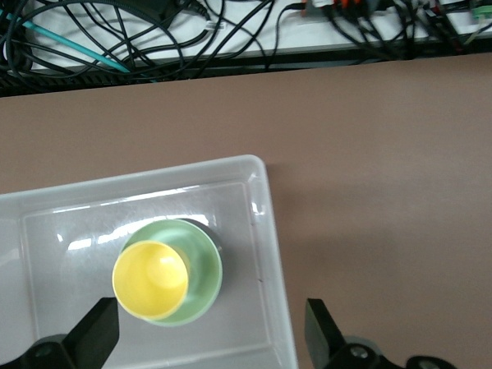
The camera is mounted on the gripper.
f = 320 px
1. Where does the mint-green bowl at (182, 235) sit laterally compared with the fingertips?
My estimate is 4.7 cm left.
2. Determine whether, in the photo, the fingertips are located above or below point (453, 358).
In the photo, the fingertips are above point (453, 358).
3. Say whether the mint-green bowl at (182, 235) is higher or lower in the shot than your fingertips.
The mint-green bowl at (182, 235) is higher in the shot.
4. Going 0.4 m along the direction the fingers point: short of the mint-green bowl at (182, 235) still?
No
